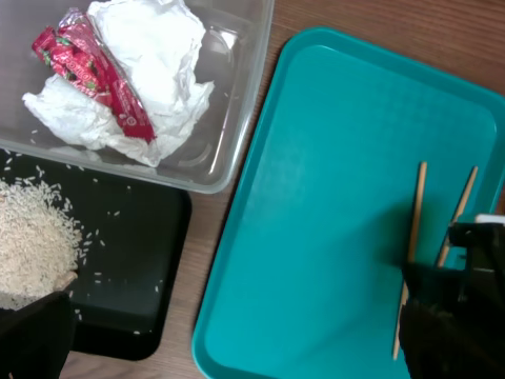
| in-plane offset from the gripper's centerline to the red wrapper seen at x=67, y=48 (m; count right and up as positive) | -0.159, +0.051 |
| the black tray seen at x=124, y=308 from gripper fingertips (m) | 0.322 |
| the red wrapper seen at x=67, y=48 forward offset from the gripper tips along the gripper's axis (m) | 0.270 |
